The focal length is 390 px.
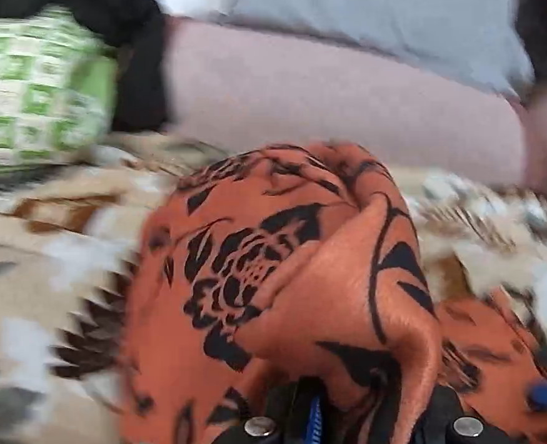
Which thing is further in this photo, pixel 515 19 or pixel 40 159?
pixel 515 19

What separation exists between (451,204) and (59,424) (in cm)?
56.8

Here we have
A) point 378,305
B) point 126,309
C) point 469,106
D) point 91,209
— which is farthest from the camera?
point 469,106

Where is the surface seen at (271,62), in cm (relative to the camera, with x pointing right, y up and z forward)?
(-1.1, 23.8, 54.3)

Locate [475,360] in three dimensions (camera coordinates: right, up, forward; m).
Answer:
(0.146, -0.103, 0.241)

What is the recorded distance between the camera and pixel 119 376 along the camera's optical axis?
23.8 centimetres

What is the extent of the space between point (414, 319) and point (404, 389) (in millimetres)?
16

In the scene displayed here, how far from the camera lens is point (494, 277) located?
0.396 meters

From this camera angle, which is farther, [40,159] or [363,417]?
[40,159]

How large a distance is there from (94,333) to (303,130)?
39.3 centimetres

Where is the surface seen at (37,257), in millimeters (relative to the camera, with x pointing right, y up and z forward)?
(-229, -27, 318)

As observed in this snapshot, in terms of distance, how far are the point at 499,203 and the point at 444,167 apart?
121 millimetres

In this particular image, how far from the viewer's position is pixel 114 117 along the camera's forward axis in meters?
0.490

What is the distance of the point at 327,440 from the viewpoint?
8.1cm

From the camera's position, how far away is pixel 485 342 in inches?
10.20

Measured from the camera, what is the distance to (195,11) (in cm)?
71.0

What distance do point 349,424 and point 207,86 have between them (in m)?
0.513

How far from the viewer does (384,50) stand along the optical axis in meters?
0.616

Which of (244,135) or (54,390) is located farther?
(244,135)

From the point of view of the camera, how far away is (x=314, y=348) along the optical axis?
79mm

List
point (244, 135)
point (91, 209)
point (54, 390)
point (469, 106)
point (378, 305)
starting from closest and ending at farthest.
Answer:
point (378, 305)
point (54, 390)
point (91, 209)
point (244, 135)
point (469, 106)

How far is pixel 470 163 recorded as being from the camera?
581mm

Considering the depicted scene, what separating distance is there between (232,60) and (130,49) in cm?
16.2
